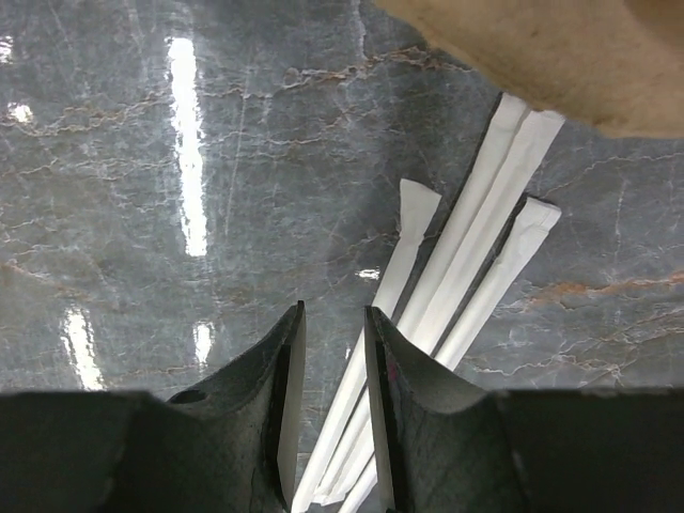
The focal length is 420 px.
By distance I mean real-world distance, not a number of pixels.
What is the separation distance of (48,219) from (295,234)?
3.89 inches

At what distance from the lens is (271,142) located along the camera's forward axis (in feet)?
0.477

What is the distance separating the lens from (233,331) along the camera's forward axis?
188 mm

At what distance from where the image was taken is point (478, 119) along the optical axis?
0.138 meters

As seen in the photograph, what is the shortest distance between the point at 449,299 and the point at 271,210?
7.9 centimetres

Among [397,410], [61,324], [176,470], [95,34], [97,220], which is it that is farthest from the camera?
[61,324]

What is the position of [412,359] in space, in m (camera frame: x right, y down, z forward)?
(0.016, 0.023, 0.095)

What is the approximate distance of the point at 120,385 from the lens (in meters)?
0.209

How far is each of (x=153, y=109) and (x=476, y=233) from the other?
122 mm

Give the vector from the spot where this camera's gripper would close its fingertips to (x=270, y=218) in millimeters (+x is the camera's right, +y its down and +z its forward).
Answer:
(-24, -36, 11)

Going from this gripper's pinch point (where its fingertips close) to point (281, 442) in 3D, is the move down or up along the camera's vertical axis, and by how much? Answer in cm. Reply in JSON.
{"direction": "down", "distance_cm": 1.7}

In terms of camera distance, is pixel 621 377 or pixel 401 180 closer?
pixel 401 180

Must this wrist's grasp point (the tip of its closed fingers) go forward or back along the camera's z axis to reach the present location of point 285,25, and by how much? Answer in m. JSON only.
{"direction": "back", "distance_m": 0.022}

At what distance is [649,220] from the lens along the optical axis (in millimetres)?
153

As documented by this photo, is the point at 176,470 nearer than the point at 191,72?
Yes

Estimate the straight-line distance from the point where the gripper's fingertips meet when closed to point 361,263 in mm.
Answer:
28

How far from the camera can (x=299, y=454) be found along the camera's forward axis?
229 millimetres

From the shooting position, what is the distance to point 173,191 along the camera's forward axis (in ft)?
0.512

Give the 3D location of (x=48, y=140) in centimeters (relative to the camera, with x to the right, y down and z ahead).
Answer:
(-10.5, -4.2, 14.8)

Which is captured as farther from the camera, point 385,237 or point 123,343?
point 123,343

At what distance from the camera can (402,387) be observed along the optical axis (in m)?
0.079

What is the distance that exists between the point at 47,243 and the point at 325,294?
0.116m

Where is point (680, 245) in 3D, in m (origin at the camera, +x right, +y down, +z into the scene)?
(0.129, -0.005, 0.157)

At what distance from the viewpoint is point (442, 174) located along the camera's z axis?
0.484 feet

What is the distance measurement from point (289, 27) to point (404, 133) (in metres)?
0.049

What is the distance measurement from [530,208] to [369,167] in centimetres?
6.0

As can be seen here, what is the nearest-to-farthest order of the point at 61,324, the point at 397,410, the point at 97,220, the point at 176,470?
the point at 176,470 < the point at 397,410 < the point at 97,220 < the point at 61,324
